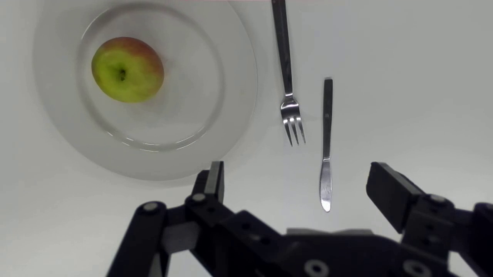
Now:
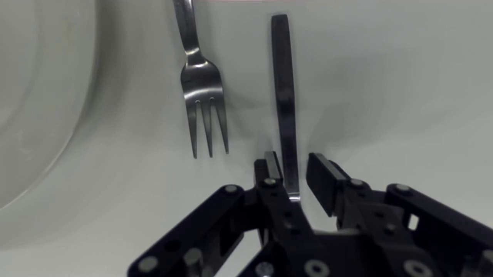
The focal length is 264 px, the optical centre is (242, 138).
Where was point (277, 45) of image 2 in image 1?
[327, 93]
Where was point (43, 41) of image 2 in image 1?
[223, 93]
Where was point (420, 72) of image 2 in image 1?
[388, 105]
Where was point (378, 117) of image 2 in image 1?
[368, 124]
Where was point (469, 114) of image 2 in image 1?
[407, 123]
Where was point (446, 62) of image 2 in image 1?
[400, 100]
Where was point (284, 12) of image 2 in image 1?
[331, 77]
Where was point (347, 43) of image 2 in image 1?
[358, 92]
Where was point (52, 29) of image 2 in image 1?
[229, 89]
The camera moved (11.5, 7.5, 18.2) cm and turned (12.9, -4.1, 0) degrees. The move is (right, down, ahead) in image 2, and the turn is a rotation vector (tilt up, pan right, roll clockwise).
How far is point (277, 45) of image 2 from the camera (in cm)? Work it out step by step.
In image 1: (327, 93)
Lens distortion: small
Without the rotation = (327, 93) rotated by (-12.9, 4.1, 0) degrees = (347, 153)
Parallax in y = 153 - 45 = 108 px
Pixels from centre = 153 - 138 = 15 px
Depth = (focal length · move down - pixels from centre · move ahead) / parallax = (264 · 7.5 - 15 · 18.2) / 108 = (1980 - 273) / 108 = 1707 / 108 = 15.8 cm
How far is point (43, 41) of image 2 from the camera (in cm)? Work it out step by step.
In image 1: (223, 93)
Lens distortion: small
Without the rotation = (223, 93) rotated by (-12.9, 4.1, 0) degrees = (242, 153)
Parallax in x = 242 - 43 = 199 px
Pixels from centre = 242 - 242 = 0 px
Depth = (focal length · move right - pixels from centre · move ahead) / parallax = (264 · 11.5 - 0 · 18.2) / 199 = (3036 - 0) / 199 = 3036 / 199 = 15.3 cm
